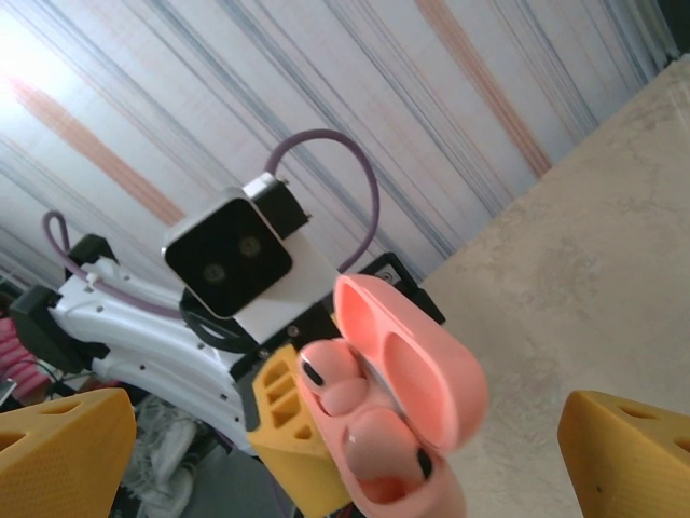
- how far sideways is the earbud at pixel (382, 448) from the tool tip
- 0.008 metres to the right.
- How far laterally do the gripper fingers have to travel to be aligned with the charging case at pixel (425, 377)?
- 0.016 metres to the right.
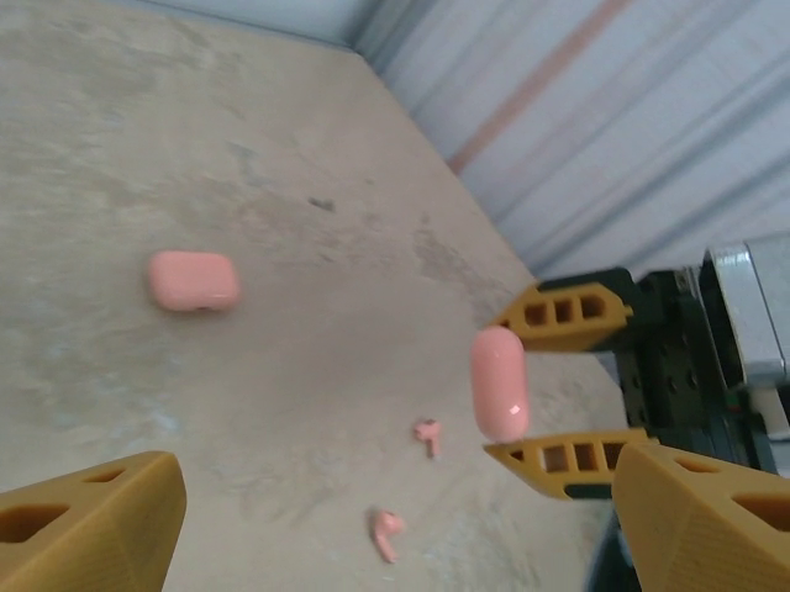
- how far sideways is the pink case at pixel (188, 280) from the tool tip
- 0.139 metres to the left.
